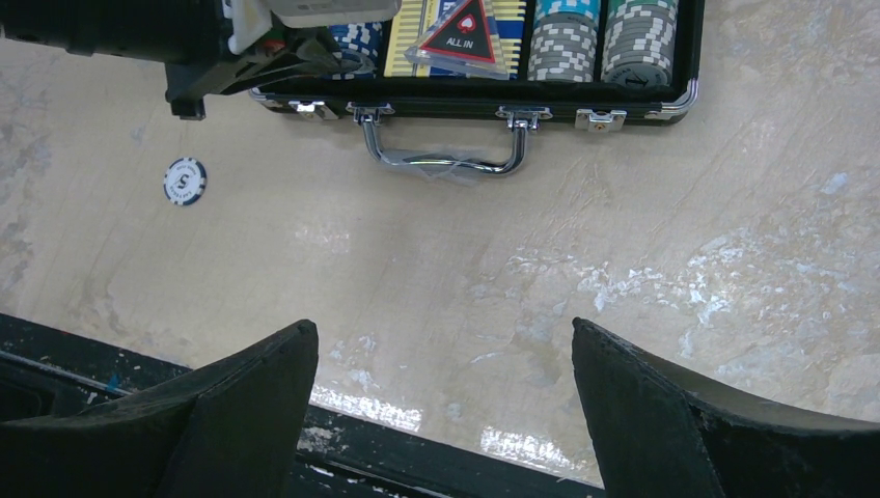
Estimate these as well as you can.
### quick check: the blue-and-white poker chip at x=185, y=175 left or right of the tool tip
left

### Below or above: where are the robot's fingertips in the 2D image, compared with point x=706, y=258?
Below.

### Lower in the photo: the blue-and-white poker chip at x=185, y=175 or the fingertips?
The fingertips.

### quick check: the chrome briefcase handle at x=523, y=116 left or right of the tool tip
right

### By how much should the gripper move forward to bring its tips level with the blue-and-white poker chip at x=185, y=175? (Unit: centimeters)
21.8

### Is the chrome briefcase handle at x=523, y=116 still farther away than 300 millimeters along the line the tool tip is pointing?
No.

